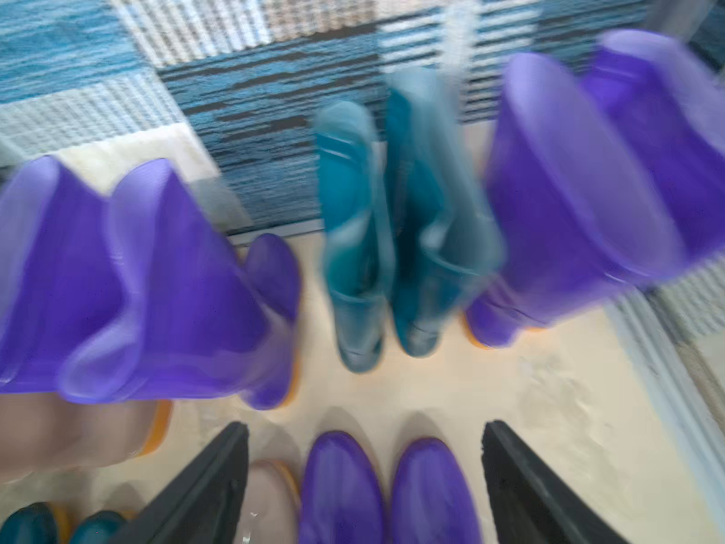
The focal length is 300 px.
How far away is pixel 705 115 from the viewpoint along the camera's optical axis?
18.3cm

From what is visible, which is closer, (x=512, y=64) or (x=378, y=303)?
(x=378, y=303)

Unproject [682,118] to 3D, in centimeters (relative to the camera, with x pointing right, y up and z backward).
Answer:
(20.3, 9.1, -19.0)

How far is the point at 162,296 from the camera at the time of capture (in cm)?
18.6

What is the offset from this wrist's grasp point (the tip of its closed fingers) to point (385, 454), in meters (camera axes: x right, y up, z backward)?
(0.027, -0.154, -0.271)

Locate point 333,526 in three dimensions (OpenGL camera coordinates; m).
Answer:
(-0.028, -0.233, -0.302)

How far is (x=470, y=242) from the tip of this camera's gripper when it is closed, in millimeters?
114

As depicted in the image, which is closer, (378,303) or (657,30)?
(378,303)

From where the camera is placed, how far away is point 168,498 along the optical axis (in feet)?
0.218

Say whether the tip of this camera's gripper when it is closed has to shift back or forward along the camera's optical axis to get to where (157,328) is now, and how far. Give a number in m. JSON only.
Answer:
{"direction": "forward", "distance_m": 0.081}

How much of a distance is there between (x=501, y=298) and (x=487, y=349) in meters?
0.145

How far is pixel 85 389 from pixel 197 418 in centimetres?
29.4

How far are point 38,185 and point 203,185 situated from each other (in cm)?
24.8

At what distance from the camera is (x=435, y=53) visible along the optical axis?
355mm

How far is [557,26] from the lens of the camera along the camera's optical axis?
342 millimetres

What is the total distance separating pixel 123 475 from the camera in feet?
1.296

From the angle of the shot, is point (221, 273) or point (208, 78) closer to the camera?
point (221, 273)

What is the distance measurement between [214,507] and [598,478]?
0.420m

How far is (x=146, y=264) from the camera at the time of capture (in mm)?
185

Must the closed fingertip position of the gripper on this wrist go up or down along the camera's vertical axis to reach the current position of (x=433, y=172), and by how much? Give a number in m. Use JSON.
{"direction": "up", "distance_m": 0.107}

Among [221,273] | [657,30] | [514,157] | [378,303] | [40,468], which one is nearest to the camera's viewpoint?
[378,303]

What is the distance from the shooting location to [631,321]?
0.409 m

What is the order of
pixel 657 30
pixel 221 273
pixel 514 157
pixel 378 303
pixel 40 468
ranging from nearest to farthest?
pixel 378 303 → pixel 514 157 → pixel 221 273 → pixel 40 468 → pixel 657 30

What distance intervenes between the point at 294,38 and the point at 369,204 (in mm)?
248

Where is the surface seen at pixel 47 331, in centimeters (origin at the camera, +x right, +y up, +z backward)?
(-20.4, -3.6, -20.0)

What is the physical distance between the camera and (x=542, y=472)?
73mm

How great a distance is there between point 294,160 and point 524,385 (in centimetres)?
42.3
